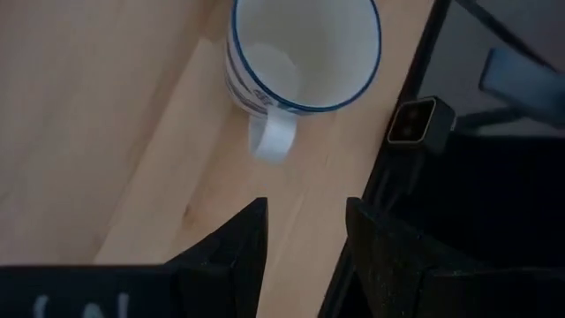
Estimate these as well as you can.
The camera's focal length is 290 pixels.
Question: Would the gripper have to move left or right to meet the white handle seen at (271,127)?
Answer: left

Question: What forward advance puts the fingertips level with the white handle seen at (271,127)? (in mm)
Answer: 53

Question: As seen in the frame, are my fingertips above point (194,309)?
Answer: yes

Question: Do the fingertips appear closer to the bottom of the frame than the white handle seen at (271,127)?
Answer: yes

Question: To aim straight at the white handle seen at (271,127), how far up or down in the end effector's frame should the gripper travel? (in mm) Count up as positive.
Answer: 20

